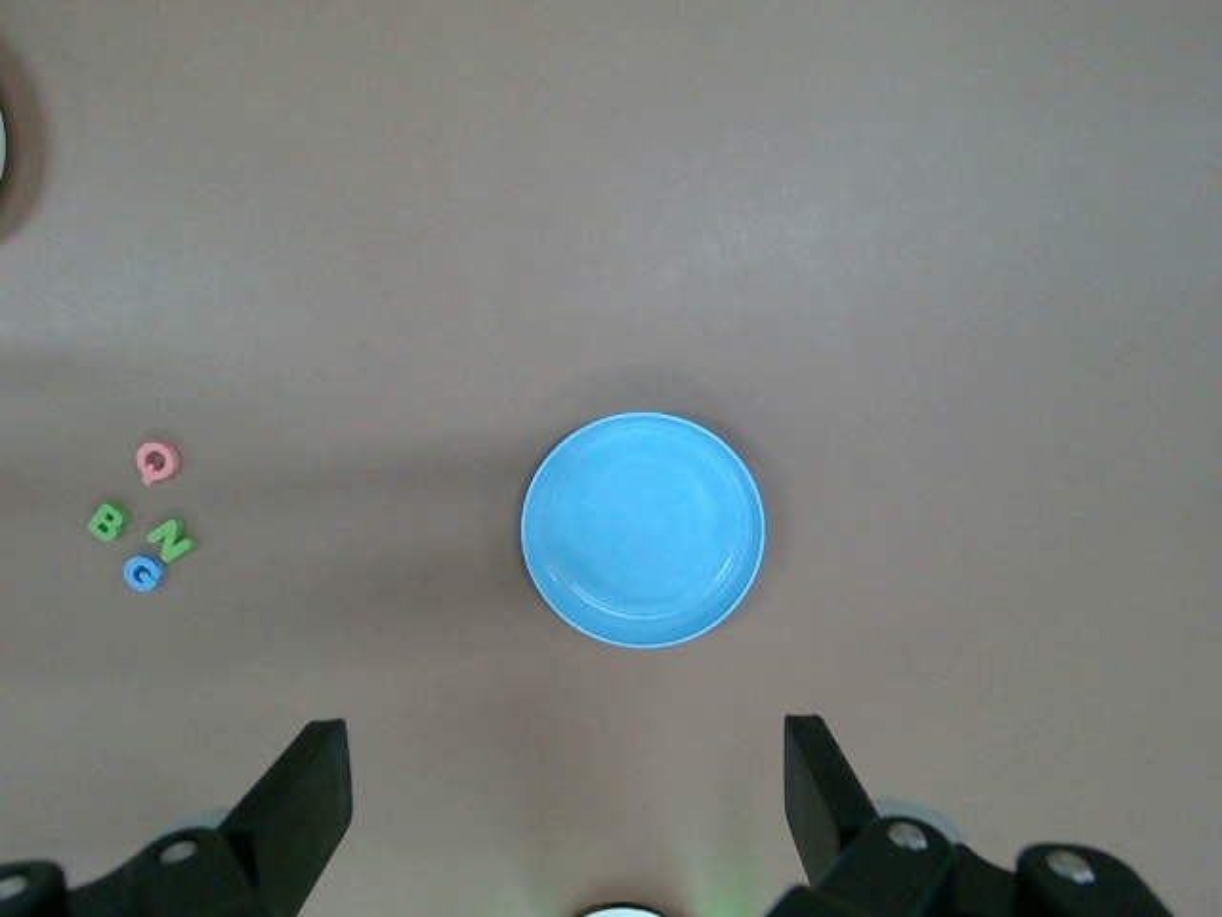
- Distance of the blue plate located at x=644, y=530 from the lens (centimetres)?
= 61.9
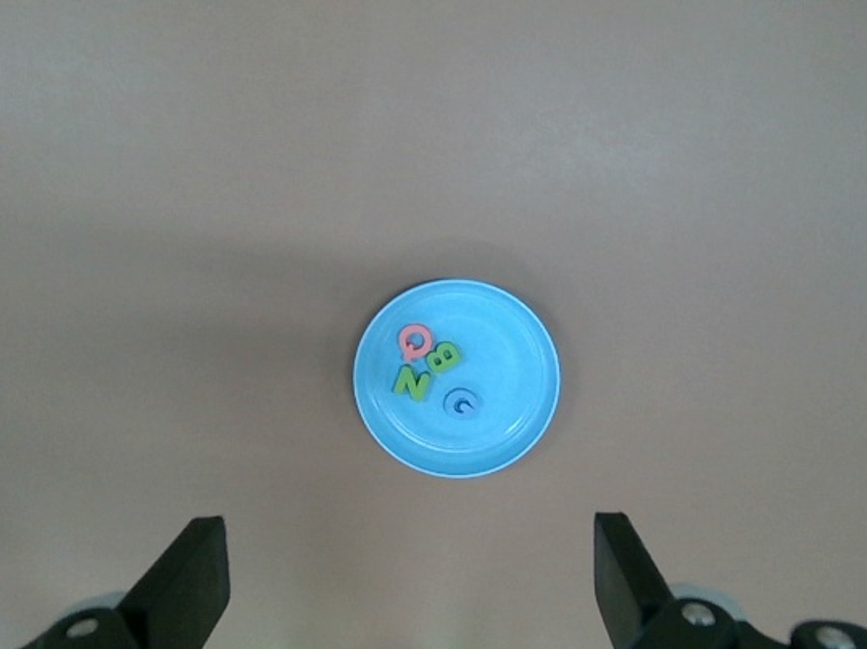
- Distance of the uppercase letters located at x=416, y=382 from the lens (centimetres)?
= 61.4
